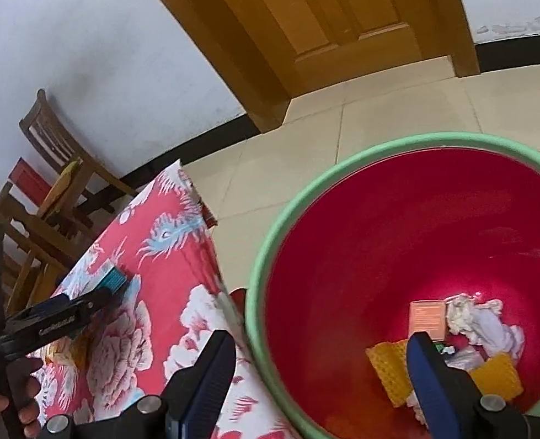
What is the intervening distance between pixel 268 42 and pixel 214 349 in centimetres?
154.5

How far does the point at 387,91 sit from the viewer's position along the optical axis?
4.100 feet

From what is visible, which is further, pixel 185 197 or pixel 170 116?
pixel 170 116

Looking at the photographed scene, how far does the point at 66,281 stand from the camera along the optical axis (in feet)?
1.514

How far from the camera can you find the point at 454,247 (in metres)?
0.323

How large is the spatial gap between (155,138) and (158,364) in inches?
66.22

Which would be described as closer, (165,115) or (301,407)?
(301,407)

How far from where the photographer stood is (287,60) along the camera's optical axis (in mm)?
1454

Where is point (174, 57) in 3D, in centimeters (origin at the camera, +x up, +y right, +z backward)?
(70.5, -43.5, -132.3)

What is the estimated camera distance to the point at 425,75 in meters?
1.189

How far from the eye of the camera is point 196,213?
355mm

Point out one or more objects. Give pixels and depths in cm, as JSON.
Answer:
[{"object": "small orange card", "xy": [427, 315], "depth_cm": 35.5}]

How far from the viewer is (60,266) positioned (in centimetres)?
119.9

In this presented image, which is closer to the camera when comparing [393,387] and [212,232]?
[393,387]

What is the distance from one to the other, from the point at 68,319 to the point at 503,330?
1.348 feet

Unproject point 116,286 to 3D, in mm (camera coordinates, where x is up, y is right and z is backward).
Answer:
(-64, -159, -316)

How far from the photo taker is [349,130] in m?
1.223

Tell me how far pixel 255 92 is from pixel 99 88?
2.740ft
